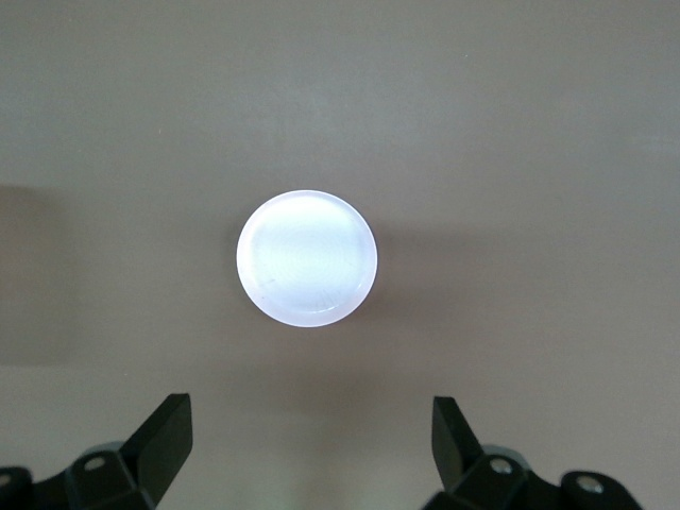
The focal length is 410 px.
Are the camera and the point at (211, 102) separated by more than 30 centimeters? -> Yes.
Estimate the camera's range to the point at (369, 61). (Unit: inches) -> 20 inches.
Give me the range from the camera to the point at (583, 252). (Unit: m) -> 0.56 meters.
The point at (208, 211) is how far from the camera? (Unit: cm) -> 55 centimeters.
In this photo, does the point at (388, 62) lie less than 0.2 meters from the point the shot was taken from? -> No.
